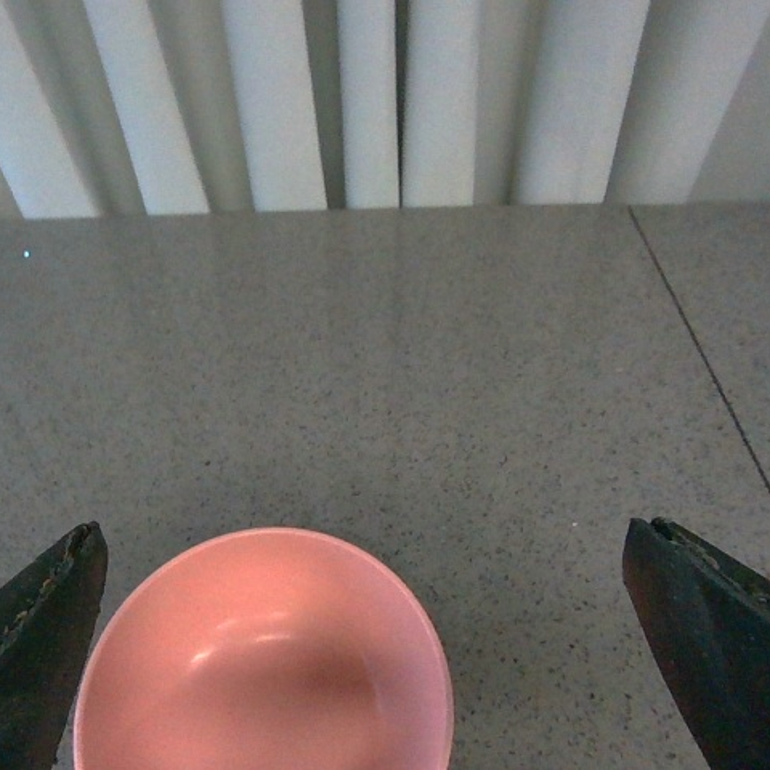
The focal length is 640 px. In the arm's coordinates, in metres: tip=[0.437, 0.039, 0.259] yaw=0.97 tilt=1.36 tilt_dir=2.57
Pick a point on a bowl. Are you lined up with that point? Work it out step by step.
Bowl: pixel (276, 650)
Where the gripper would land if lowered straight down: below the picture
Gap right in the picture ≈ -0.037 m
Gap up in the picture ≈ 0.079 m
Picture right, in the arm's axes = (cos(yaw), sin(yaw)) = (cos(0.97), sin(0.97)) = (0.565, 0.825)
Picture up, in the arm's axes = (-sin(yaw), cos(yaw)) = (-0.825, 0.565)
Move = gap right · picture right + gap up · picture up = -0.037 · (0.565, 0.825) + 0.079 · (-0.825, 0.565) = (-0.086, 0.014) m
Goal = tip + move = (0.437, 0.039) + (-0.086, 0.014) = (0.351, 0.053) m
Length of the move = √((-0.086)² + 0.014²) = 0.087 m
Lined up (within 0.02 m)? 0.087 ≥ 0.02, so no
